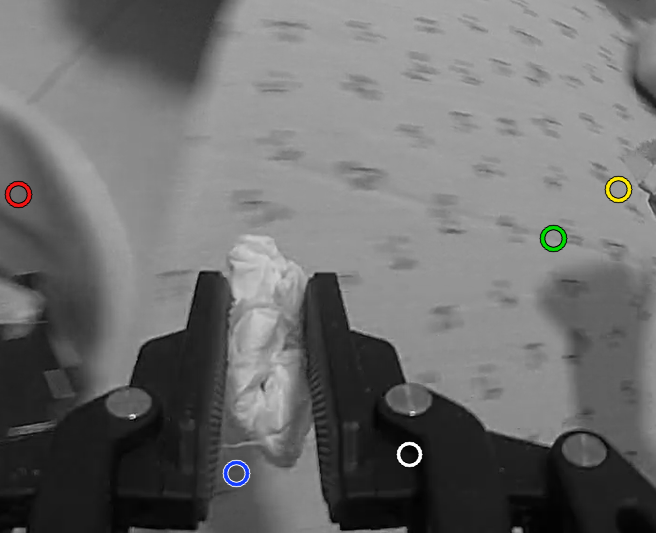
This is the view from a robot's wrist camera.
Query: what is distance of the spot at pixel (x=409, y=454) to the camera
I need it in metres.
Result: ~0.079 m
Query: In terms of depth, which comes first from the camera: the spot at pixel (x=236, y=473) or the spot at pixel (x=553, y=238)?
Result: the spot at pixel (x=236, y=473)
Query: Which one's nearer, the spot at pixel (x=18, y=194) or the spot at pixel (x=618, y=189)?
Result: the spot at pixel (x=18, y=194)
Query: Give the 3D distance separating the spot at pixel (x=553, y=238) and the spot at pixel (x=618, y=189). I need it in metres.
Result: ~0.074 m
